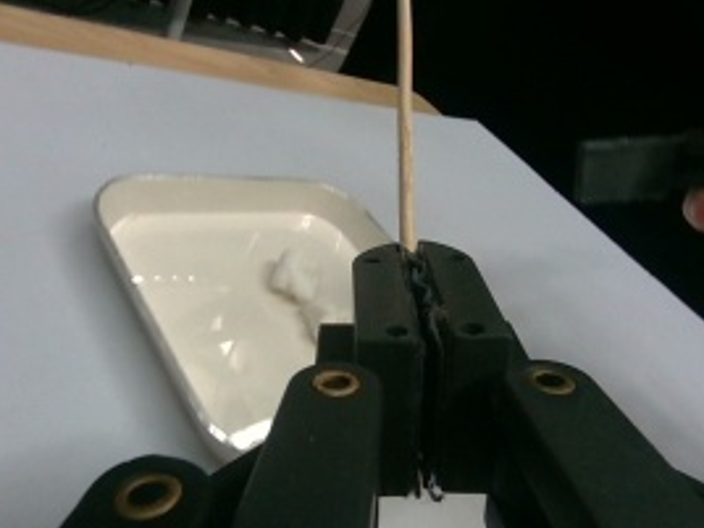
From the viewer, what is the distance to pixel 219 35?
213.9 centimetres

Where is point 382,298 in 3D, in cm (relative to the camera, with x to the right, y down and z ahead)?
(0.5, 0.5, 9.1)

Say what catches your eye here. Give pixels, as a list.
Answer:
- thin wooden skewer (403, 103)

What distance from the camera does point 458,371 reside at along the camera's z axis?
0.257 ft

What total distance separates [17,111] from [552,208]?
17.49 inches

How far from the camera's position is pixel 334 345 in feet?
0.294

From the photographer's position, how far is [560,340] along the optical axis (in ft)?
1.174

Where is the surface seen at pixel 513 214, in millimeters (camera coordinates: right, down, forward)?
(137, -42, 483)

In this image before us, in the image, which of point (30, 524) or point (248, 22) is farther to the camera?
point (248, 22)

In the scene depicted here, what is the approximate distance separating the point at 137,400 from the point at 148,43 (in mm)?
346

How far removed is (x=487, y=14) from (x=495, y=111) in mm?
196

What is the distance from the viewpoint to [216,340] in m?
0.225

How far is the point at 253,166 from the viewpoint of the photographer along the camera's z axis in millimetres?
343

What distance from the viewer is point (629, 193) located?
23.7 centimetres

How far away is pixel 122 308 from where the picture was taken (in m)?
0.218

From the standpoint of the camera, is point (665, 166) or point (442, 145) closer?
point (665, 166)

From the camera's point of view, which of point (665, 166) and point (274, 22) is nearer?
point (665, 166)

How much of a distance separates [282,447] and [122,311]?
0.175 meters
